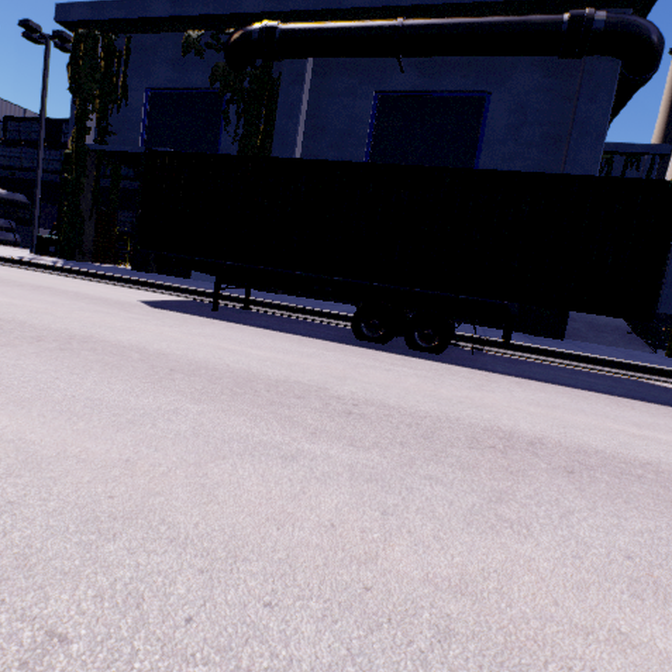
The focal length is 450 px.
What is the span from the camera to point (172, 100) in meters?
18.5

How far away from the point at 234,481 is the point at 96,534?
79 centimetres

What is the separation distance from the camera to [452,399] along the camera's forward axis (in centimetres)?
533

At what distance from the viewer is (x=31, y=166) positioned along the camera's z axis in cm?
3219

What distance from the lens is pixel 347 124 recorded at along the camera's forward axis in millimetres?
16421

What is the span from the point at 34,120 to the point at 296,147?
31643 mm

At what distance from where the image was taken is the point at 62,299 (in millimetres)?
8771

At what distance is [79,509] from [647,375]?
11.4 m

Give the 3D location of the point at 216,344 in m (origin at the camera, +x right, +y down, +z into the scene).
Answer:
(-1.76, 0.12, 6.48)

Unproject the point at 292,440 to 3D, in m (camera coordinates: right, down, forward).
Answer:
(-0.32, 0.75, 3.26)

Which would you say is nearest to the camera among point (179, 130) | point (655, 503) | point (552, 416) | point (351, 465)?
point (351, 465)

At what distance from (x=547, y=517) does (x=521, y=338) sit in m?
10.9

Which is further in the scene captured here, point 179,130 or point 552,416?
point 179,130

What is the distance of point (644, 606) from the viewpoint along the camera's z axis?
2.02m

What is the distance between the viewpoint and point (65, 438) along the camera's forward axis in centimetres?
269

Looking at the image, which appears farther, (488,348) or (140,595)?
(488,348)

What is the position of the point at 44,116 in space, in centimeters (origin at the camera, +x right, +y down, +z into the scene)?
(-1347, -1012, 1996)

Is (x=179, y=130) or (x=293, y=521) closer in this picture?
(x=293, y=521)

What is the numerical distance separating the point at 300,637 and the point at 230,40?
62.0 feet

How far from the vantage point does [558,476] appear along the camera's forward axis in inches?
133

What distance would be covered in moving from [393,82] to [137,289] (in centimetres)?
1132

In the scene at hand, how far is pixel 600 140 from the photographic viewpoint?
1389 centimetres

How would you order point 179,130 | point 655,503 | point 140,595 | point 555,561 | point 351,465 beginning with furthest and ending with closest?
point 179,130
point 655,503
point 351,465
point 555,561
point 140,595
